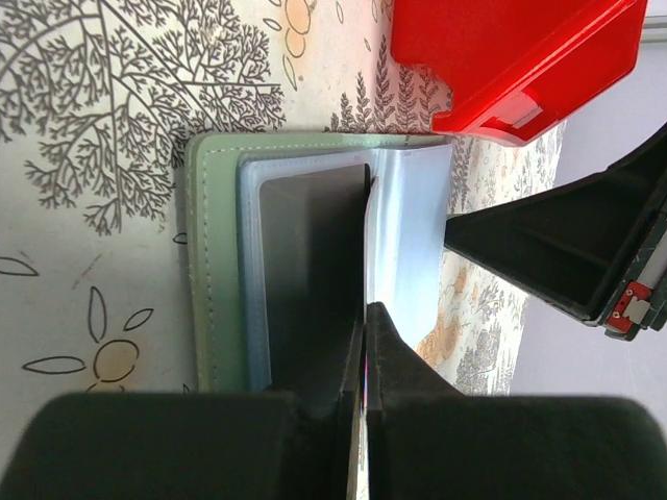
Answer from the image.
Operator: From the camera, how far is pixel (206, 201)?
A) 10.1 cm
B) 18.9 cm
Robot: A
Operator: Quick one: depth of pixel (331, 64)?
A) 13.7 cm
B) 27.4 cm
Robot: A
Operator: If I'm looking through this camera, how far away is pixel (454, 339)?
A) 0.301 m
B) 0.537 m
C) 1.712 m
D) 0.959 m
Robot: A
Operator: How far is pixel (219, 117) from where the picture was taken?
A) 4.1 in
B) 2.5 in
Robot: A
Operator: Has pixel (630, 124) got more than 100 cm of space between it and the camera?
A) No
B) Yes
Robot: A
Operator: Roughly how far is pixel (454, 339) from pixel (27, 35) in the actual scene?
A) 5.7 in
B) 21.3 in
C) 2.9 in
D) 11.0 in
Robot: D
